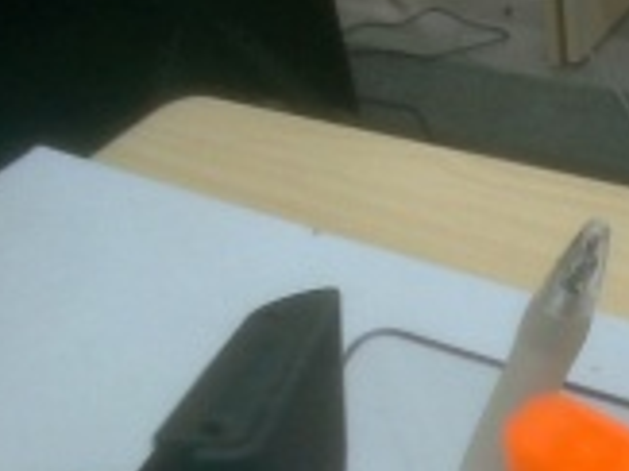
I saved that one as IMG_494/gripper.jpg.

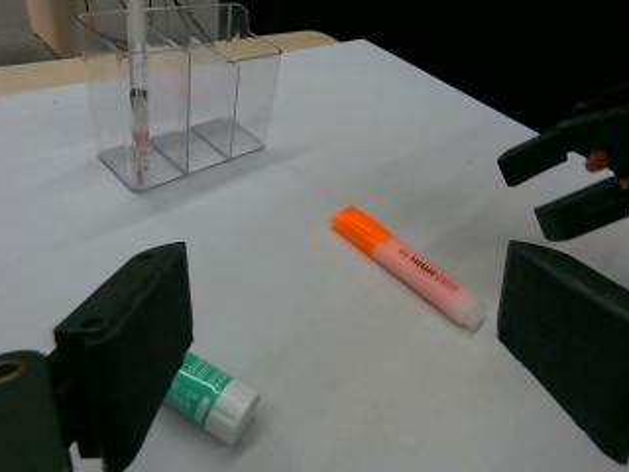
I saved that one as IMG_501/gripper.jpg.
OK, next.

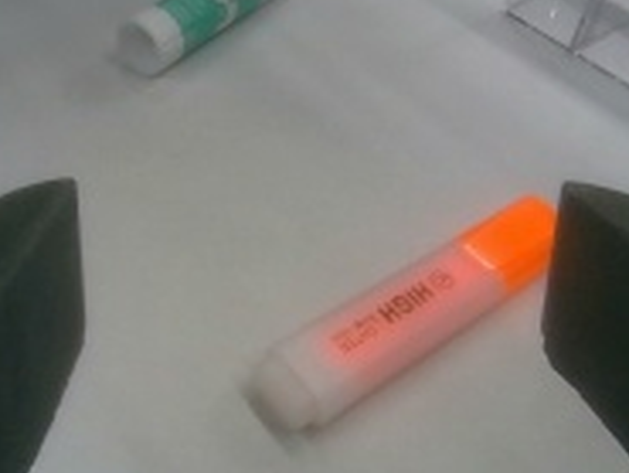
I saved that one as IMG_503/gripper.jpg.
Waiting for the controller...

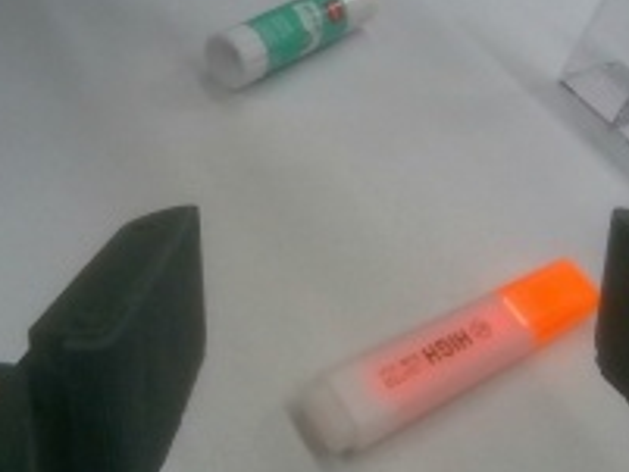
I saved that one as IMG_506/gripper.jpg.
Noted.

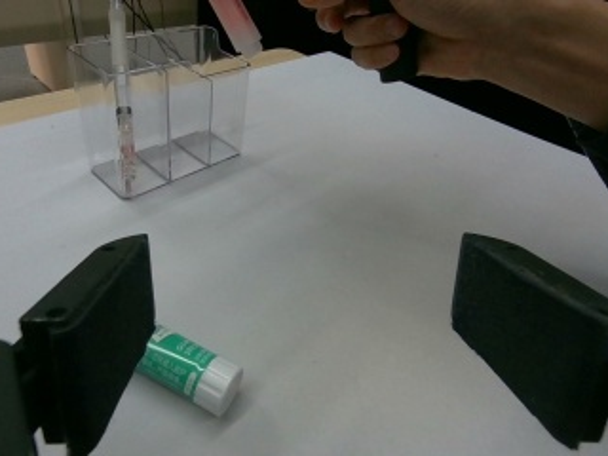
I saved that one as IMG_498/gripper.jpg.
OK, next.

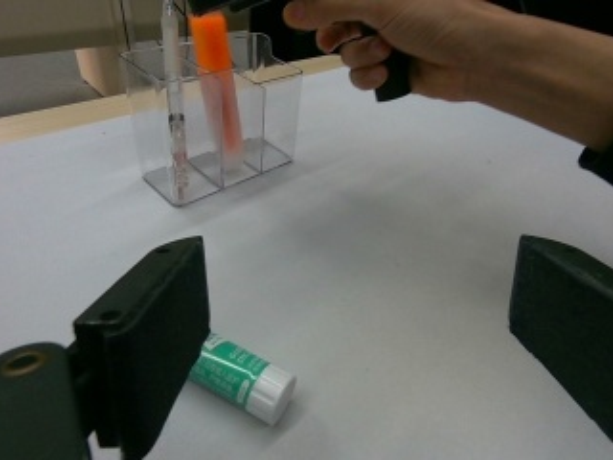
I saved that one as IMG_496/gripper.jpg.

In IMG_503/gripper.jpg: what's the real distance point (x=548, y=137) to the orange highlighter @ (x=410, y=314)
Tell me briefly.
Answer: I'd say 12.6cm.
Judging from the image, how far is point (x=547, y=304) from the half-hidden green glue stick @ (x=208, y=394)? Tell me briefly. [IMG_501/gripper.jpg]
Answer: Roughly 15.1cm.
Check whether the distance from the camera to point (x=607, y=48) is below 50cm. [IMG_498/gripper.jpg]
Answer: Yes.
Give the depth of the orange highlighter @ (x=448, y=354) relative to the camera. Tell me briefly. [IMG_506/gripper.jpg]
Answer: It's roughly 21.5cm from the lens.
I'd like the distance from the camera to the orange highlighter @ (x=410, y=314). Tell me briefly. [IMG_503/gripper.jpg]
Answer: The depth is 21.9cm.
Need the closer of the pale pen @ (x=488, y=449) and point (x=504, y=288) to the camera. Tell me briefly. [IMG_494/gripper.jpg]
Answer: Should be the pale pen @ (x=488, y=449).
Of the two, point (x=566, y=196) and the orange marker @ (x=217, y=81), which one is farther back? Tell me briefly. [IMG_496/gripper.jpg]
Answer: Point (x=566, y=196).
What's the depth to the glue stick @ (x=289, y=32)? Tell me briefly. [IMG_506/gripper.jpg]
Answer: 30.0cm.
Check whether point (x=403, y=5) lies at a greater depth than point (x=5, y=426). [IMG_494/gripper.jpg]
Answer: Yes.
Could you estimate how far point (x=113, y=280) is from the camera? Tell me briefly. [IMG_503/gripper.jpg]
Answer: About 23.1cm.
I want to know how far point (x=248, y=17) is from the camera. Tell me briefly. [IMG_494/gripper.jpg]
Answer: Somewhere near 139.3cm.
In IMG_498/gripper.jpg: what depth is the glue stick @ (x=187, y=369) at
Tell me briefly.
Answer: I'd say 19.5cm.
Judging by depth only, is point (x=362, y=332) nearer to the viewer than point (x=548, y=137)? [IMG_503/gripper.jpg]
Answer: Yes.
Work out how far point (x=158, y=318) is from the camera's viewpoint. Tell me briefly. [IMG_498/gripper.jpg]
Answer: Around 23.9cm.
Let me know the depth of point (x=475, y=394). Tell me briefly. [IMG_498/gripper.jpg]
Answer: Around 24.1cm.
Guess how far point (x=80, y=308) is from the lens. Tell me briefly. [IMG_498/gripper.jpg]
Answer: Depth: 6.4cm.
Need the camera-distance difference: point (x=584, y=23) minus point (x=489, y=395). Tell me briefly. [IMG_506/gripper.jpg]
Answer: The gap is 18.2cm.
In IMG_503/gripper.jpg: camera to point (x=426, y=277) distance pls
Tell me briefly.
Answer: 23.0cm.
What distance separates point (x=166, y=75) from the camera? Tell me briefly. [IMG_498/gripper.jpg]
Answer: The camera is 27.8cm from point (x=166, y=75).
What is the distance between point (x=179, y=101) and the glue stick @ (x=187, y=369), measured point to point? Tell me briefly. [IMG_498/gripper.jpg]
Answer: Close to 19.6cm.
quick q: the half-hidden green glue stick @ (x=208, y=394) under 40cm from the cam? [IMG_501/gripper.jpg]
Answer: Yes.
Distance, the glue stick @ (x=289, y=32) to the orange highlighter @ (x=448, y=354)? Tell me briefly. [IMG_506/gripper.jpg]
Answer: ~16.2cm
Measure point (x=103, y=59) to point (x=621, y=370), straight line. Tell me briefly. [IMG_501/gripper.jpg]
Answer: Best guess: 29.0cm.
